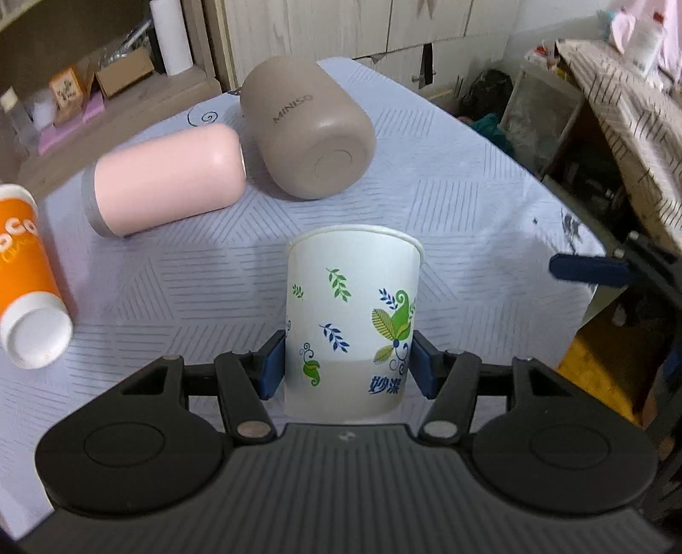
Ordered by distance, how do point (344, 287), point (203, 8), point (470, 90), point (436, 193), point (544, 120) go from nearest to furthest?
point (344, 287)
point (436, 193)
point (203, 8)
point (544, 120)
point (470, 90)

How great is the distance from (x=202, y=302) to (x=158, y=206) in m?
0.069

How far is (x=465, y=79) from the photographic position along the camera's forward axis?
94.7 cm

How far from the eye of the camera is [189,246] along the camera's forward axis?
0.648 feet

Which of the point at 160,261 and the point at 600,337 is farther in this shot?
the point at 600,337

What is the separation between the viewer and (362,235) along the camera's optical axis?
120mm

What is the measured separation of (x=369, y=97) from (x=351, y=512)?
33.6 cm

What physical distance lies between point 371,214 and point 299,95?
93mm

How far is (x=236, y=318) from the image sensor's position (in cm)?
17.5

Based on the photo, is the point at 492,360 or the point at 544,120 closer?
the point at 492,360

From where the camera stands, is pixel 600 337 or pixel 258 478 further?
pixel 600 337

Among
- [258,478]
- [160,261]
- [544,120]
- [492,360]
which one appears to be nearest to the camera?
[258,478]

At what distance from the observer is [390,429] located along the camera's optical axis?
2.42 inches

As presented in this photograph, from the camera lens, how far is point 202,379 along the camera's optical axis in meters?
0.088

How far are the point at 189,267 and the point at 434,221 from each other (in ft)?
0.558

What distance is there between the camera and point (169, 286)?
0.183 metres

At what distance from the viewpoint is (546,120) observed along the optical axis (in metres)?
0.761

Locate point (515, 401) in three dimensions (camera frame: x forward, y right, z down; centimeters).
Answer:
(6.9, 4.5, 3.7)

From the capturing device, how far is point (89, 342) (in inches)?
6.19

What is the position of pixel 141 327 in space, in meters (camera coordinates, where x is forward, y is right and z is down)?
(0.168, -0.128, 0.041)

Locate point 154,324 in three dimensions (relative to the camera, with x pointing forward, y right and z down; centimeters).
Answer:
(17.0, -11.7, 3.8)

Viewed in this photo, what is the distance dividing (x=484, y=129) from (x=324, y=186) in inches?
31.99

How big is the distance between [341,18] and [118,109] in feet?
1.537
